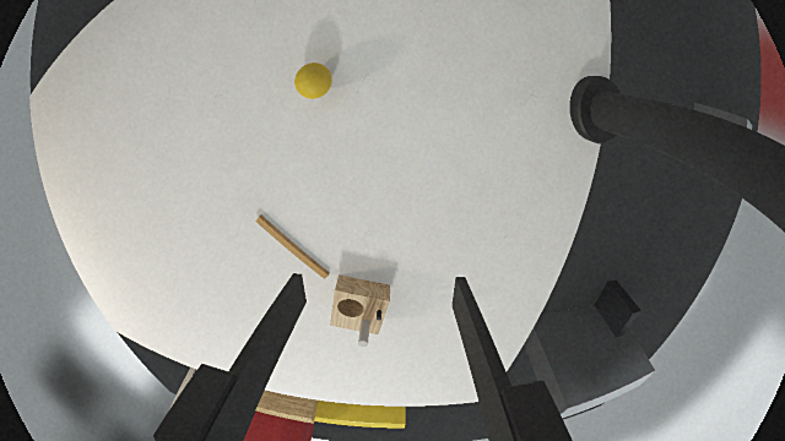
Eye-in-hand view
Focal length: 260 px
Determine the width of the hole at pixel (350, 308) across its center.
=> approximately 39 mm
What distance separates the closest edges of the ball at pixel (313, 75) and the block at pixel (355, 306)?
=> approximately 243 mm
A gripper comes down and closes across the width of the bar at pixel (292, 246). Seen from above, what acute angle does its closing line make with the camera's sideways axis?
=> approximately 44°
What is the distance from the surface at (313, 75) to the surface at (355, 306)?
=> approximately 324 mm
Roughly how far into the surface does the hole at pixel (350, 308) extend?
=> approximately 29 mm
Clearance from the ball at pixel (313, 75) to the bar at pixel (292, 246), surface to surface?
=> approximately 173 mm
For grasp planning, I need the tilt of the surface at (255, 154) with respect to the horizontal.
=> approximately 0°
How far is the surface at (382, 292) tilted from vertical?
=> approximately 1°
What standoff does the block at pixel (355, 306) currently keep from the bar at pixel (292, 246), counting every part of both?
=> approximately 14 mm
